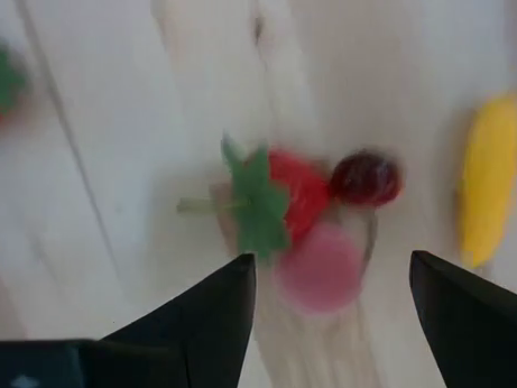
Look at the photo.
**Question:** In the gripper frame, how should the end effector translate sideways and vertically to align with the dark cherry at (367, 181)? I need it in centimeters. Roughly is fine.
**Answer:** Go 1 cm to the right and 2 cm up.

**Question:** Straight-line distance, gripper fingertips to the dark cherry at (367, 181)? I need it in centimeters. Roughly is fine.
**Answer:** The gap is 3 cm.

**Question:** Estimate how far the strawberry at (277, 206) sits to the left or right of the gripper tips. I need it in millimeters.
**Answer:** 16 mm to the left, approximately.

